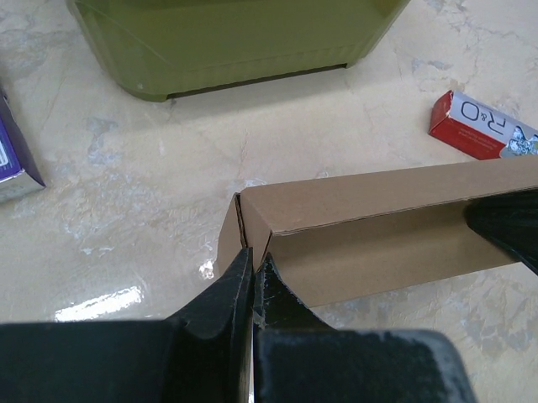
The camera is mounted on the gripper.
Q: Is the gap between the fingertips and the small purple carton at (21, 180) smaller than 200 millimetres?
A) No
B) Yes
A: A) No
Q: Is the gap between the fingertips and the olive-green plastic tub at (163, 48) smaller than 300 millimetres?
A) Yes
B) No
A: A) Yes
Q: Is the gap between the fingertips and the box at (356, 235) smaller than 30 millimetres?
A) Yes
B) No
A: B) No
